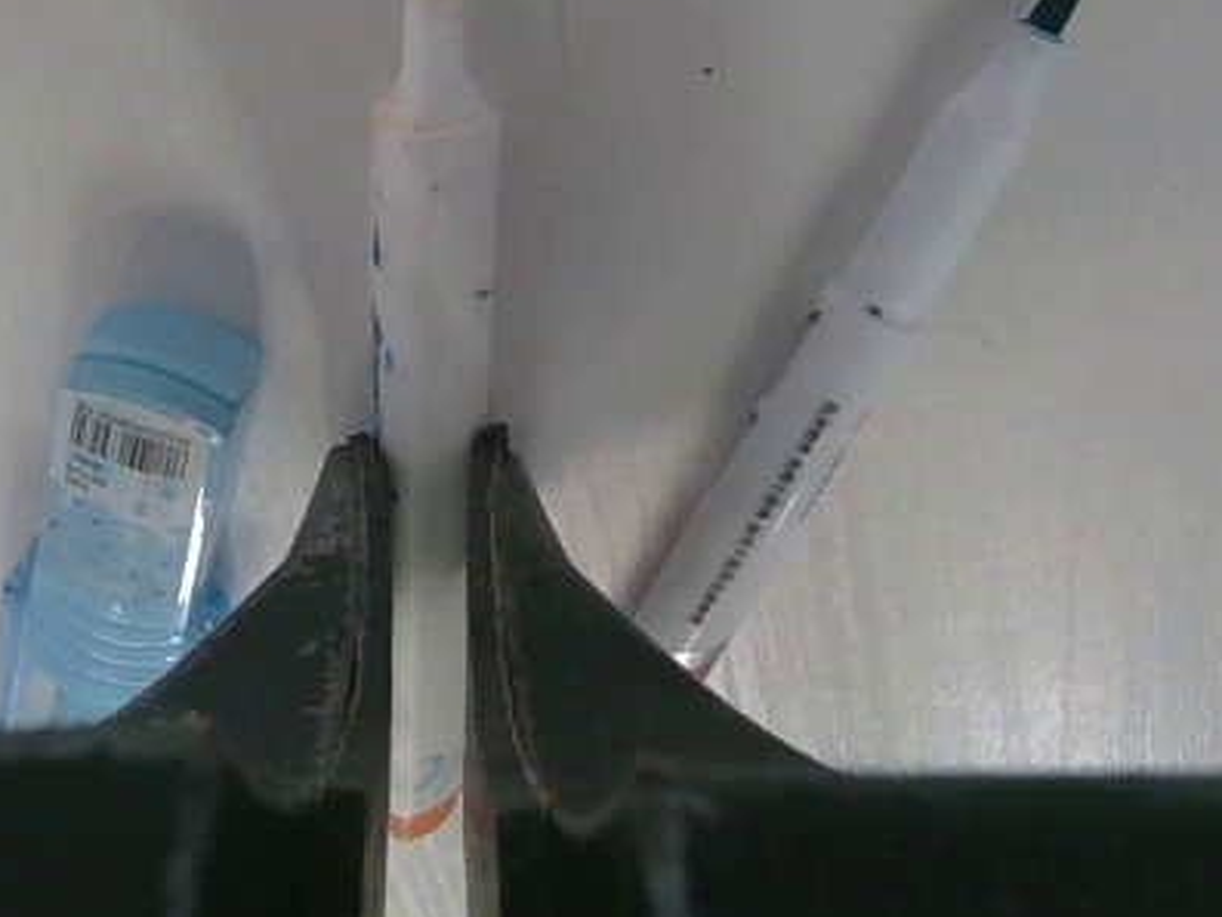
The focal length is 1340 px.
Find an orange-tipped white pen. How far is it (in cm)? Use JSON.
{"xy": [433, 115], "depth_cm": 12.5}
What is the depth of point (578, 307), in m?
0.141
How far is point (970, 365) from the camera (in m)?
0.137
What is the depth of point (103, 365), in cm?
14.2
